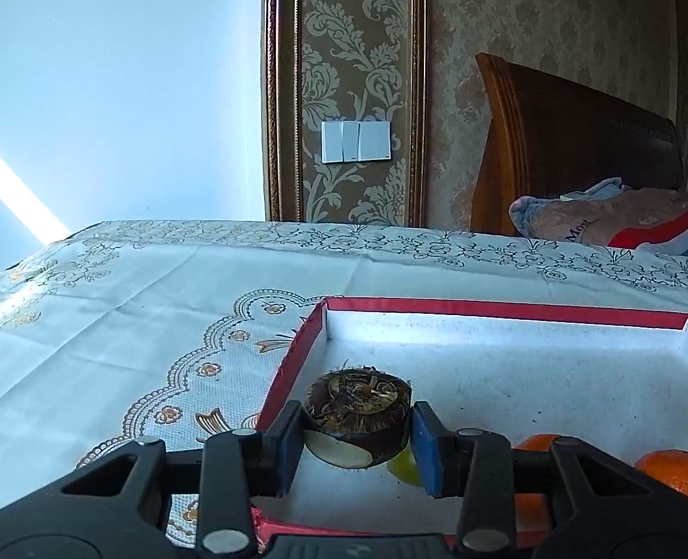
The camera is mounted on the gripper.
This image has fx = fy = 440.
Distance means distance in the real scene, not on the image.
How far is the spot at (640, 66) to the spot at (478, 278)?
211.7 cm.

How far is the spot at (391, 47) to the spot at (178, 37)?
47.3 cm.

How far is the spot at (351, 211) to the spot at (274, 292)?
61.1 cm.

